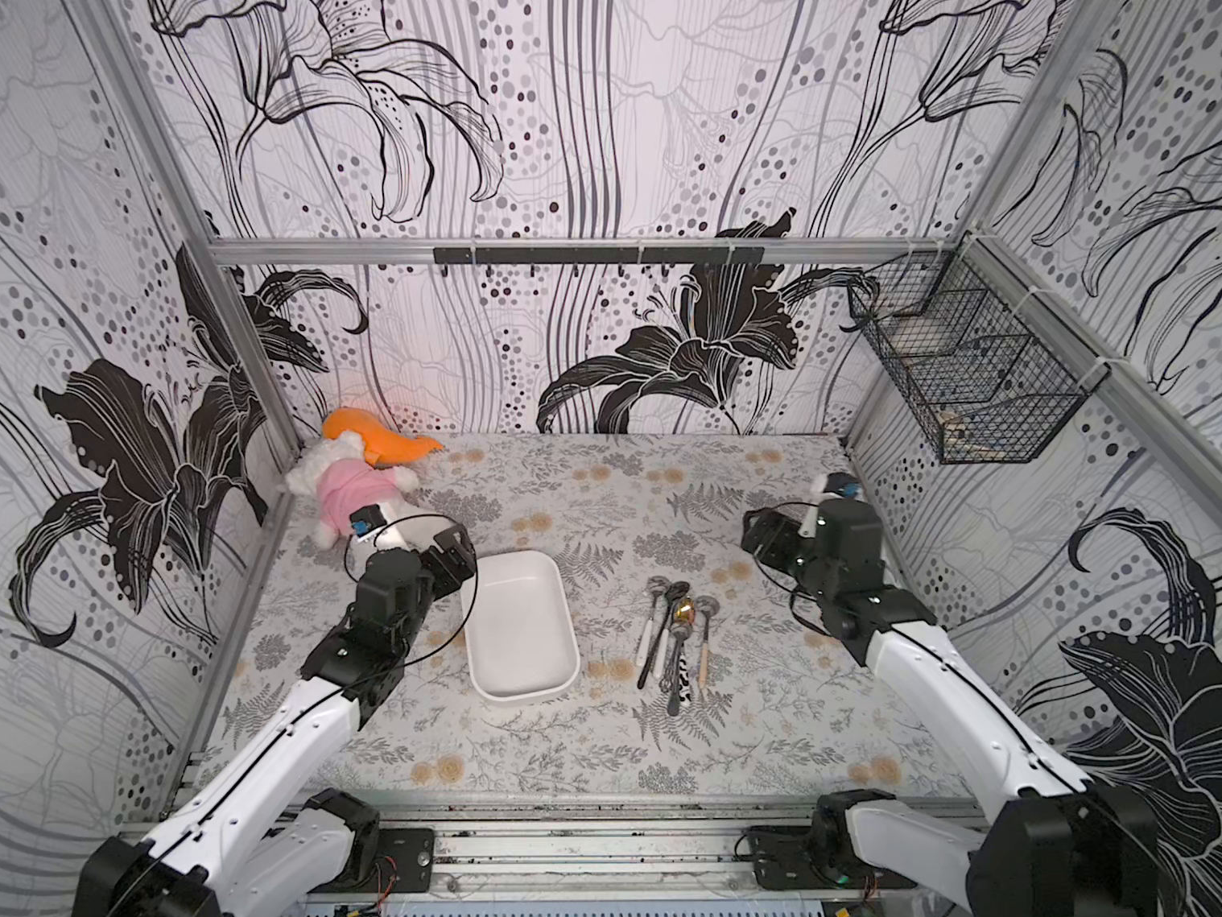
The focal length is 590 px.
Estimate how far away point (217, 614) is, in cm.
101.0
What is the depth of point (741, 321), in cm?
107.3
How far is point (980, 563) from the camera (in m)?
0.921
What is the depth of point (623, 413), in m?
1.235
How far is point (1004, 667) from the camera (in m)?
0.868
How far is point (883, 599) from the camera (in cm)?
59.8
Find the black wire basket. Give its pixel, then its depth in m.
(978, 360), 0.900 m
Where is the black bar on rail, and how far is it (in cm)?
(467, 255), 92.7 cm
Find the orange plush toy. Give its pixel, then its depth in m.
(381, 444), 1.174 m
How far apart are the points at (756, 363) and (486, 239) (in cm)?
56.8
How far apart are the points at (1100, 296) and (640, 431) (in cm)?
73.3
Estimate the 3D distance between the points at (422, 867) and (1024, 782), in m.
0.652
